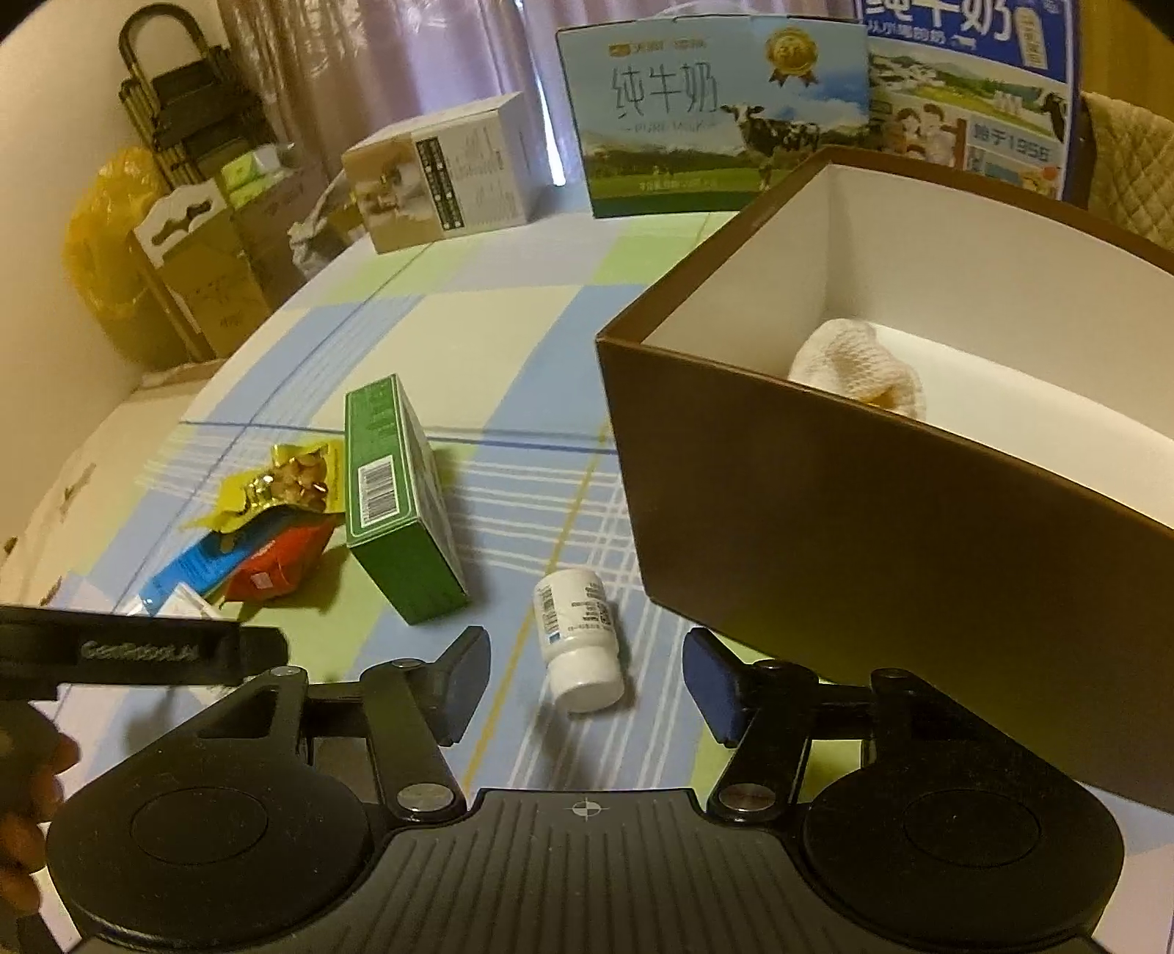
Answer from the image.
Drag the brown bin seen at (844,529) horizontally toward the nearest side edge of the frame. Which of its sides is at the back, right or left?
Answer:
Left.
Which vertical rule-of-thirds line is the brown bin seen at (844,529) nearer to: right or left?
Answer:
Right.
